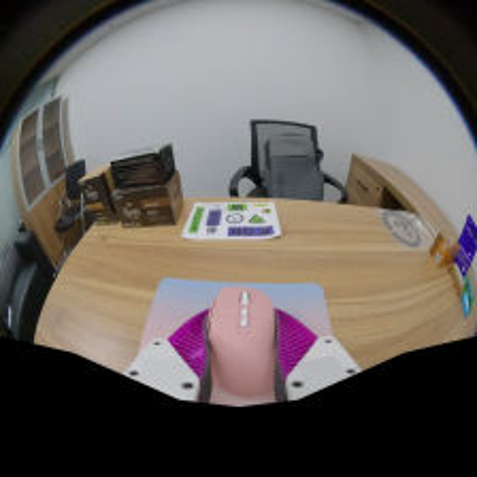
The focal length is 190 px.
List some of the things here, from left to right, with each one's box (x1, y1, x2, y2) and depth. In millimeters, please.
brown cardboard box: [79, 166, 117, 224]; 348 mm
brown cardboard box: [111, 170, 183, 228]; 373 mm
blue pink mouse pad: [138, 279, 332, 405]; 258 mm
white sticker sheet: [181, 202, 281, 241]; 414 mm
black office chair: [230, 119, 347, 202]; 992 mm
gray backpack: [264, 134, 324, 200]; 924 mm

